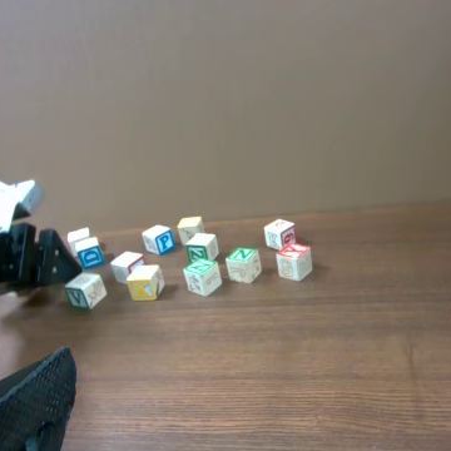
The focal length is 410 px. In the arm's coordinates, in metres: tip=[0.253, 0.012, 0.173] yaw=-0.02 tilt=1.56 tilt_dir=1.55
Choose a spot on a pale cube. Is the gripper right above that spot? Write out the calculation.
Pale cube: pixel (243, 262)
Spot straight below the gripper: below the image
Offset right in the image ≈ -0.056 m
Offset up in the image ≈ 0.333 m
Image right, in the arm's axes = (cos(yaw), sin(yaw)) = (cos(-0.02), sin(-0.02)) = (1.000, -0.020)
Image up, in the arm's axes = (-sin(yaw), cos(yaw)) = (0.020, 1.000)
Move = offset right × image right + offset up × image up = -0.056 × (1.000, -0.020) + 0.333 × (0.020, 1.000) = (-0.049, 0.334) m
Goal = tip + move = (0.253, 0.012) + (-0.049, 0.334) = (0.204, 0.346) m
Distance to move = √((-0.049)² + 0.334²) = 0.338 m
Lined up (within 0.02 m)? 0.338 ≥ 0.02, so no
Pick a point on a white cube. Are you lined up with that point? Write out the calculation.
White cube: pixel (84, 288)
Spot straight below the gripper: below the image
Offset right in the image ≈ -0.239 m
Offset up in the image ≈ 0.316 m
Image right, in the arm's axes = (cos(yaw), sin(yaw)) = (cos(-0.02), sin(-0.02)) = (1.000, -0.020)
Image up, in the arm's axes = (-sin(yaw), cos(yaw)) = (0.020, 1.000)
Move = offset right × image right + offset up × image up = -0.239 × (1.000, -0.020) + 0.316 × (0.020, 1.000) = (-0.233, 0.321) m
Goal = tip + move = (0.253, 0.012) + (-0.233, 0.321) = (0.020, 0.333) m
Distance to move = √((-0.233)² + 0.321²) = 0.397 m
Lined up (within 0.02 m)? 0.397 ≥ 0.02, so no
